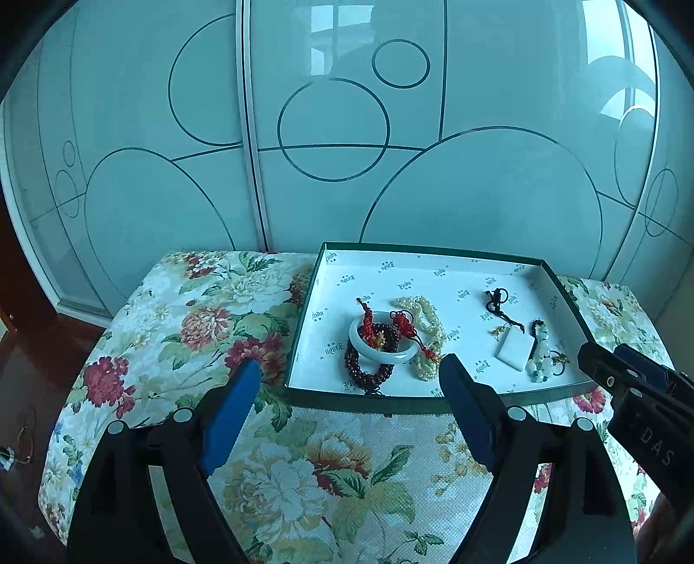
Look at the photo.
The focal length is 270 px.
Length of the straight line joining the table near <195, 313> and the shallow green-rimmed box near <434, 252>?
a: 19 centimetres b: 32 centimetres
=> b
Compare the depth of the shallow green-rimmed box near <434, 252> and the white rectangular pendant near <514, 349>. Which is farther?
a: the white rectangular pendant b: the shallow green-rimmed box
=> b
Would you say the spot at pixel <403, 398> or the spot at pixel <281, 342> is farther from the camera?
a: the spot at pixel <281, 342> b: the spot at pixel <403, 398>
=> a
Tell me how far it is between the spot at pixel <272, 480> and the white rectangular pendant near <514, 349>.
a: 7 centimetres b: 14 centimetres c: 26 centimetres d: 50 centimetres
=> c
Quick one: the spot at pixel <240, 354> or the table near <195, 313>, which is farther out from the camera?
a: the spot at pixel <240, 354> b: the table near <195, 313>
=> b
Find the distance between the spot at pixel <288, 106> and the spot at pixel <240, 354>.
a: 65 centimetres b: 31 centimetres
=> b
